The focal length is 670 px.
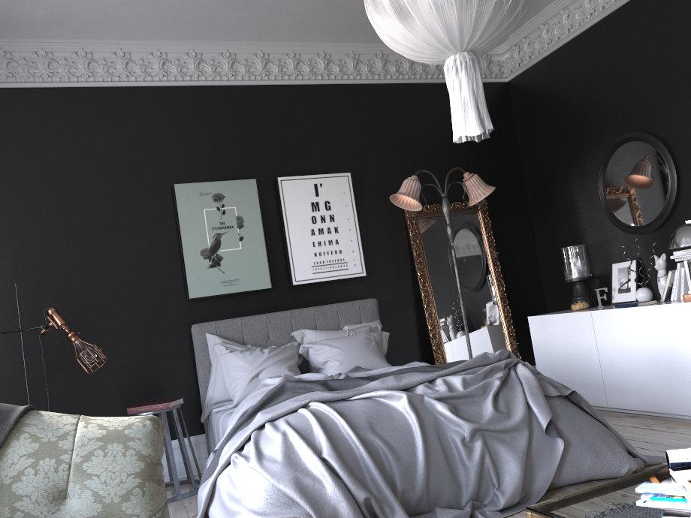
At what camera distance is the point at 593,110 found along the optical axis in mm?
6363

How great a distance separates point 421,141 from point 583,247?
6.55 feet

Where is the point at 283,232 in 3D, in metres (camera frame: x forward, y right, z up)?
(6.37, -0.59, 0.25)

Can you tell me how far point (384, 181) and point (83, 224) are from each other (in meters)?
2.92

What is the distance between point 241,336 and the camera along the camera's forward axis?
5.98 meters

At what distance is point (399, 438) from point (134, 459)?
6.33 ft

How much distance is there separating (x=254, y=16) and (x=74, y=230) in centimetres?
244

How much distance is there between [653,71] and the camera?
565 centimetres

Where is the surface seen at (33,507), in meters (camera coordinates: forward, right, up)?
(1.79, -0.83, -0.66)

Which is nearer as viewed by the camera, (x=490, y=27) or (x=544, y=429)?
(x=490, y=27)

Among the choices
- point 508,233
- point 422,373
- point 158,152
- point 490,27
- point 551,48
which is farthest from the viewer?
point 508,233

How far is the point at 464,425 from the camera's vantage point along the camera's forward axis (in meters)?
3.65

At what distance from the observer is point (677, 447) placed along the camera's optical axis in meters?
4.24

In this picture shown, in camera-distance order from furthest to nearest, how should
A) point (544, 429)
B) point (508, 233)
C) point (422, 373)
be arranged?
point (508, 233), point (422, 373), point (544, 429)

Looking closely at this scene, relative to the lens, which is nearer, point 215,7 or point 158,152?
point 215,7

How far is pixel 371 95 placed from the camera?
695 cm

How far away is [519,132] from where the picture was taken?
24.5 ft

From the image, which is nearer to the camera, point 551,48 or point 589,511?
point 589,511

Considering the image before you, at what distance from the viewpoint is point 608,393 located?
18.6 feet

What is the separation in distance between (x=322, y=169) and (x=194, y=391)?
2.46m

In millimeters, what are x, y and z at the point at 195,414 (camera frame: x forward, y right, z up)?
(5923, -1326, -1374)

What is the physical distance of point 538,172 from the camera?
285 inches

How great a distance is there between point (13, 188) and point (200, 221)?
155 cm
